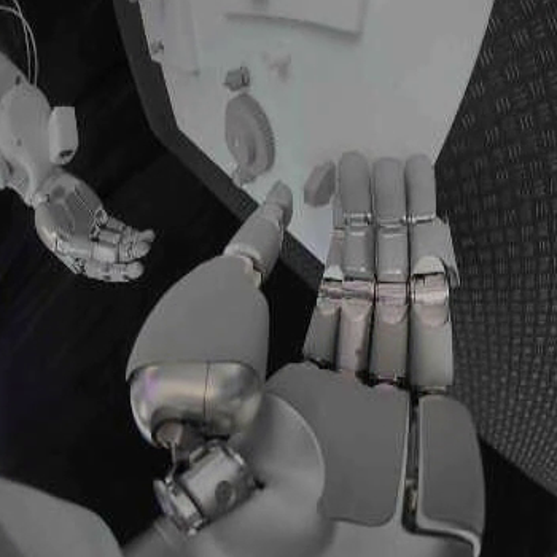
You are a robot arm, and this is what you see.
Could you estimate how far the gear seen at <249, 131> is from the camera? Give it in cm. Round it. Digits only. 17
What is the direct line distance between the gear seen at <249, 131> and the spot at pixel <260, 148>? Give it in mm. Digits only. 16
